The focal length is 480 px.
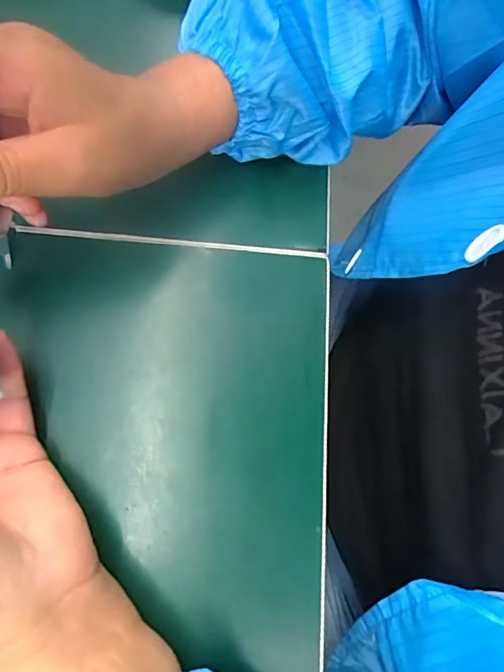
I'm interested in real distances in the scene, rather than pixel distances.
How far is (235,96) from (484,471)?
0.218 m

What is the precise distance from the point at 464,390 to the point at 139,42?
0.361 meters

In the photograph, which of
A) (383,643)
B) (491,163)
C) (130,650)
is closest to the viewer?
(130,650)

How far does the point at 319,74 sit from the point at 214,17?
0.066m

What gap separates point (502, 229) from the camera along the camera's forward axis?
20.6 cm

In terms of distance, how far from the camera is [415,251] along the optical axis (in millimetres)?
258

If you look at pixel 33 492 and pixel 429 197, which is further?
pixel 429 197

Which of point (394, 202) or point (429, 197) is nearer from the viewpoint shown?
point (429, 197)

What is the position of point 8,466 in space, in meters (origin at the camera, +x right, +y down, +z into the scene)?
(-0.114, 0.061, 0.220)

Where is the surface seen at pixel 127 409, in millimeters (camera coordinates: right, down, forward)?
(-69, 40, 262)

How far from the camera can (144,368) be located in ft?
0.899

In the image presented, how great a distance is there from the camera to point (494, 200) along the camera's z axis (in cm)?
21.9

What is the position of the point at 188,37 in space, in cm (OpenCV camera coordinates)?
(-3.6, -17.2, 26.4)

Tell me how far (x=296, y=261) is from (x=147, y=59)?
240 millimetres

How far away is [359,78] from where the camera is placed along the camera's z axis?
263 millimetres

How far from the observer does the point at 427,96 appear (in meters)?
0.314

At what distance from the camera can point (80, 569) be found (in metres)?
0.202

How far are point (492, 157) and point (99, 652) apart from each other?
271 millimetres

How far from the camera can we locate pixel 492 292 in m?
0.210

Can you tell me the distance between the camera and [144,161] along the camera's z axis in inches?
8.88

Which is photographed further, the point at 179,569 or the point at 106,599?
the point at 179,569

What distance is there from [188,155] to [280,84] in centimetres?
6.1

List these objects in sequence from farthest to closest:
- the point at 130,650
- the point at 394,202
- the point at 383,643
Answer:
the point at 394,202 > the point at 383,643 > the point at 130,650
